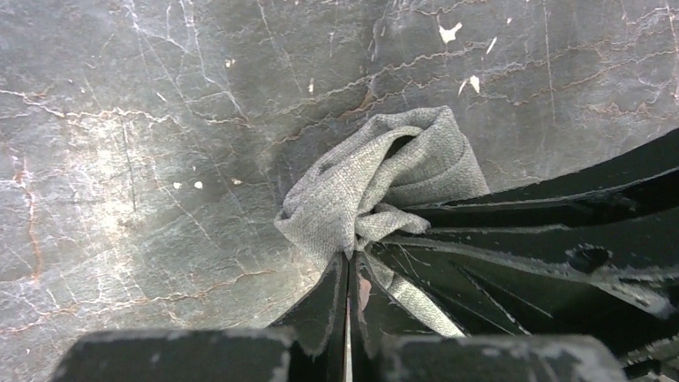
Measured along its longest side, the cloth at <403, 165> is about 7.5 cm.
